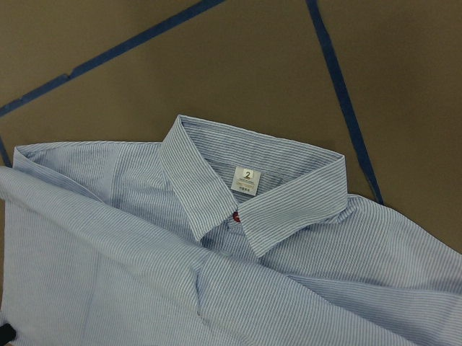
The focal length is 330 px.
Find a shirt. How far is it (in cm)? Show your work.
Location: (135, 248)
Edges: (5, 230), (422, 229)
Apparent size = √((422 − 5)² + (230 − 229)²) = 417 px
Real size ≈ 45.9 cm
Depth = focal length × real size / apparent size = 330 × 45.9 / 417 = 36.3 cm
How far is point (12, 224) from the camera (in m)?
0.404
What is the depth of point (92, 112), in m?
0.364
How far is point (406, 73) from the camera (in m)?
0.282
